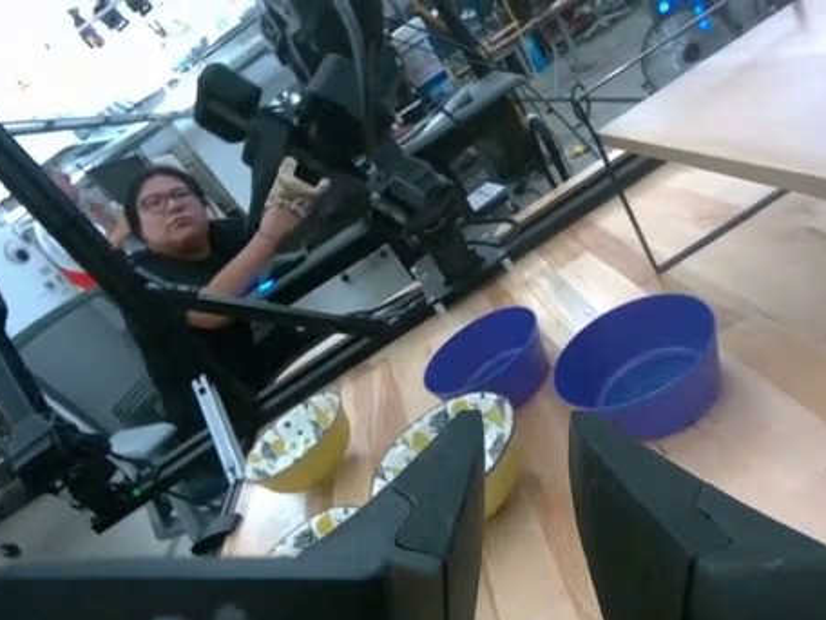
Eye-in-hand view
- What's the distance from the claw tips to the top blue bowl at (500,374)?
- 39.2 cm.
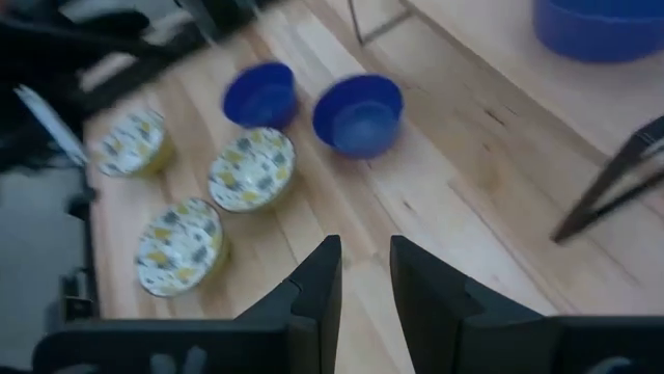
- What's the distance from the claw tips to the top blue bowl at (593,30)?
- 21.5 cm.
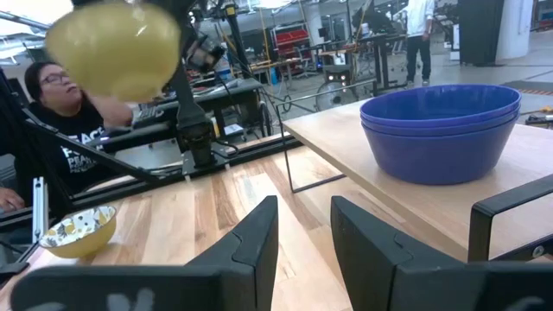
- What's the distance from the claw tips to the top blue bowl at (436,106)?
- 23.8 cm.
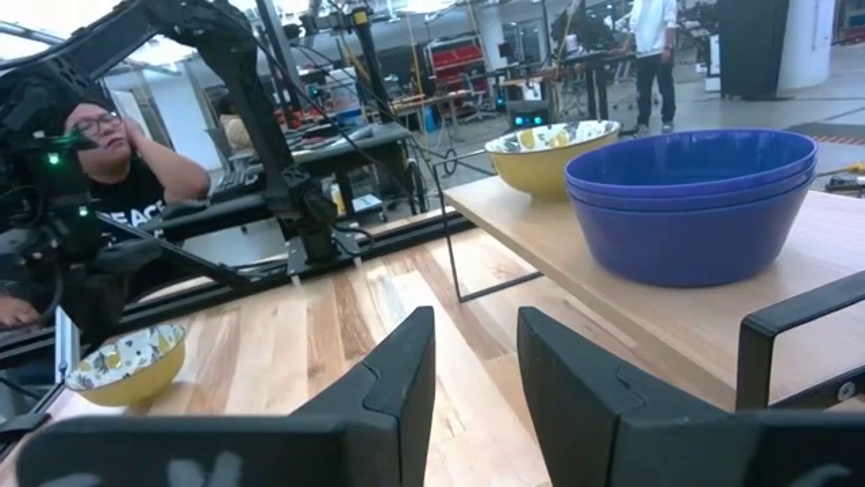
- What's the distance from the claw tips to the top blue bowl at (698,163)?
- 24.1 cm.
